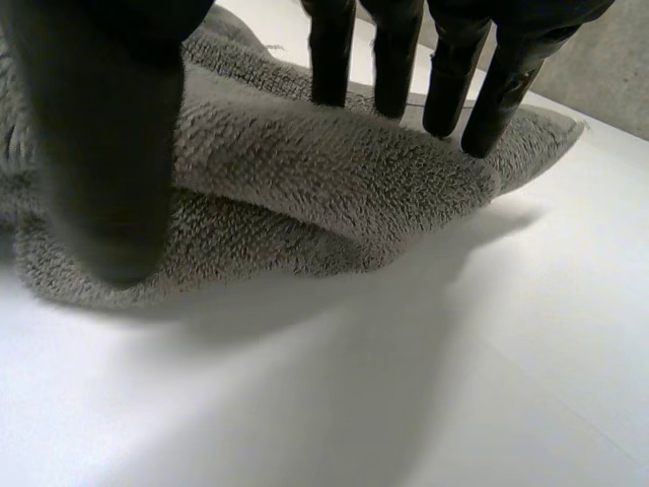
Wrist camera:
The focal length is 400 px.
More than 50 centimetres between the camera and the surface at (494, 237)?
No
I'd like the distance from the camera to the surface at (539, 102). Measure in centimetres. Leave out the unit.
55.9
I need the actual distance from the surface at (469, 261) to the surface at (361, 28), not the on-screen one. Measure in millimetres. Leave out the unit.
589
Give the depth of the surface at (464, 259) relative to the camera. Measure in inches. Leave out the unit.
9.1
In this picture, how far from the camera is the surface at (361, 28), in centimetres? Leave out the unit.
68.5
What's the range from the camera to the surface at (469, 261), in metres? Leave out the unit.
0.231
